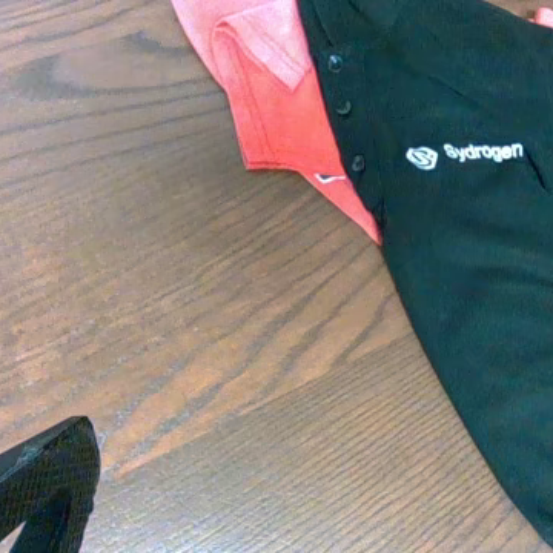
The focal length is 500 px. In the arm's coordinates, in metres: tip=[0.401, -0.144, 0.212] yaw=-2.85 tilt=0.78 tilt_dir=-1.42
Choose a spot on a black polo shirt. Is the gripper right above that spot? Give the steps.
Black polo shirt: pixel (533, 182)
Going straight down, the gripper lands at: (284, 453)
Offset right in the picture ~ 0.167 m
Offset up in the picture ~ 0.185 m
Picture right, in the arm's axes = (cos(yaw), sin(yaw)) = (cos(-2.85), sin(-2.85)) = (-0.958, -0.287)
Picture up, in the arm's axes = (-sin(yaw), cos(yaw)) = (0.287, -0.958)
Move = offset right * picture right + offset up * picture up = 0.167 * (-0.958, -0.287) + 0.185 * (0.287, -0.958) = (-0.107, -0.225) m
New position = tip + move = (0.401, -0.144) + (-0.107, -0.225) = (0.294, -0.369) m
Length of the move = sqrt((-0.107)**2 + (-0.225)**2) = 0.249 m
Lined up (within 0.02 m)? 0.249 >= 0.02, so no
